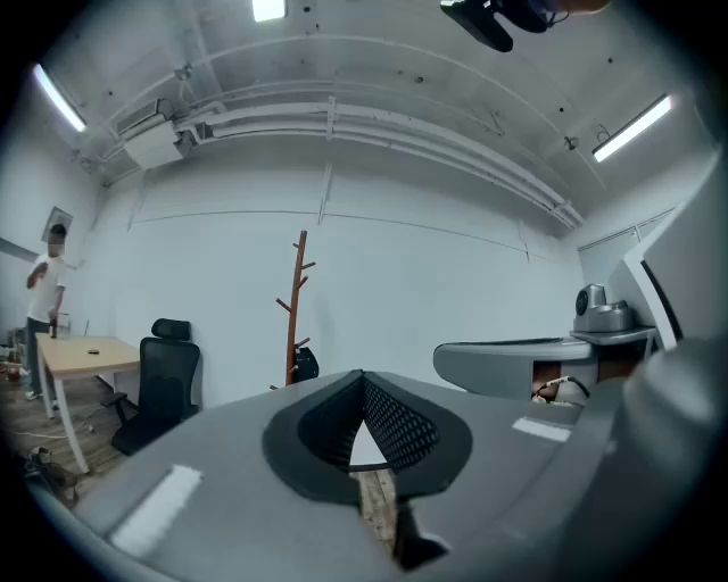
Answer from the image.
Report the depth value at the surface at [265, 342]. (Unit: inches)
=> 42.4 in
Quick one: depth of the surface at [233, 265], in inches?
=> 44.7 in
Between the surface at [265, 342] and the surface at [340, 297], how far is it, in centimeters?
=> 62.8 cm
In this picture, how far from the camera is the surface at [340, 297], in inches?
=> 48.6 in
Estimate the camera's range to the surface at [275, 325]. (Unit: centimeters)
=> 111.2 cm
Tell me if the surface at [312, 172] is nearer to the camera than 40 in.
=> no
